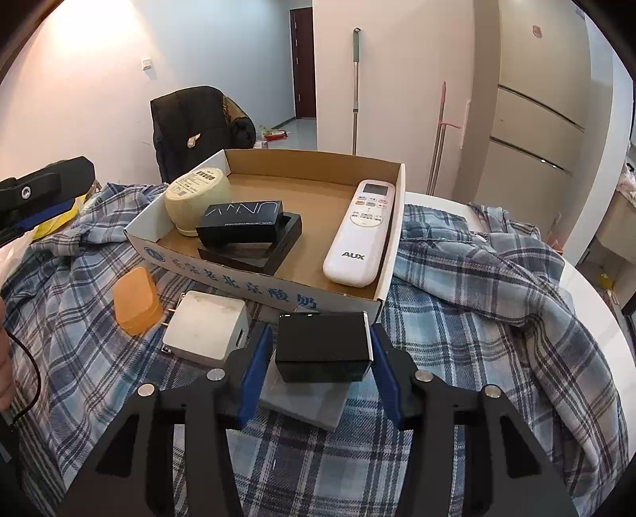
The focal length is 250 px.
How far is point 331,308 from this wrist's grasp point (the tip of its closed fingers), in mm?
19

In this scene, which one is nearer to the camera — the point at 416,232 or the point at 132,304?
the point at 132,304

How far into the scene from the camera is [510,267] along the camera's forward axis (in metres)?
0.147

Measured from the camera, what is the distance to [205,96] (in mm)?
1010

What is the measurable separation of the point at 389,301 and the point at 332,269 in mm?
48

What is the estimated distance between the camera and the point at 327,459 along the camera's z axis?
0.100 m

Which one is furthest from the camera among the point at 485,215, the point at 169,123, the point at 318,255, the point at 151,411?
the point at 169,123

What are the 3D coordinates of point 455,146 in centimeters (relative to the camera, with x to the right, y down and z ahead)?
(83.8, -72.3, 118.0)

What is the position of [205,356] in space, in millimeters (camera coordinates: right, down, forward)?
(-65, 53, 126)

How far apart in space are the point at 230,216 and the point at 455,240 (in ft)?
0.642

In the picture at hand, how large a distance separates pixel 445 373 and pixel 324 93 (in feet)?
5.180

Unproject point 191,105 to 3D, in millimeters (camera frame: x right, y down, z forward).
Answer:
(-700, -889, 1015)

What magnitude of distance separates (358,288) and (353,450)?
4.32 inches

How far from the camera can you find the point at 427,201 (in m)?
0.281

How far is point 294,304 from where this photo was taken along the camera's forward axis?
6.03 inches

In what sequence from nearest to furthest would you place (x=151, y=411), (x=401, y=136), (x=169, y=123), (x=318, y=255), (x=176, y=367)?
(x=151, y=411) < (x=176, y=367) < (x=318, y=255) < (x=169, y=123) < (x=401, y=136)

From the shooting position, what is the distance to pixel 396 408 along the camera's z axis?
0.217ft

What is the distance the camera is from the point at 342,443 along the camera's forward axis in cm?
10.7

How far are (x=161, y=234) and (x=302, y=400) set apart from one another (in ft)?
0.750

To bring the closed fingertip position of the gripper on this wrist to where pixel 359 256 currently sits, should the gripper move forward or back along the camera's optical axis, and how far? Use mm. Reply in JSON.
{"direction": "forward", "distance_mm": 50}

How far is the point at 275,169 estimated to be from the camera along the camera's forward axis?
0.961 feet

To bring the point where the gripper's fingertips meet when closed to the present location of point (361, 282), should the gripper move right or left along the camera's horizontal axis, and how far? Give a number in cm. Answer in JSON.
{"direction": "right", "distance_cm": 3.0}

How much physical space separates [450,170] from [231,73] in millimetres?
2449

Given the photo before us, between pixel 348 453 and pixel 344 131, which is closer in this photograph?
pixel 348 453

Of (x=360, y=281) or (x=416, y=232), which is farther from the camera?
(x=416, y=232)

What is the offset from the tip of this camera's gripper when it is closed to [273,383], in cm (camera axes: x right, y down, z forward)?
(-2.4, 2.5, -1.4)

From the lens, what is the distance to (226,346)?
0.129 m
